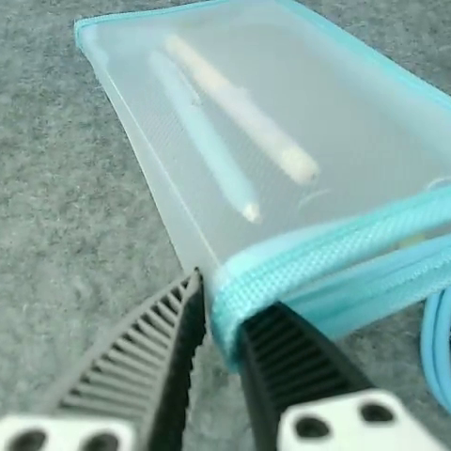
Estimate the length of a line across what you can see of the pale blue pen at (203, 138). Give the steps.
Physical size ≈ 1.4 cm
Opposite edges: (193, 144), (216, 131)
Size in pixels = √((216 − 193)² + (144 − 131)²) = 26 px
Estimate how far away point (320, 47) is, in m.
0.253
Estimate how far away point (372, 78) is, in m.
0.235
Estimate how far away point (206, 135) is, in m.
0.216
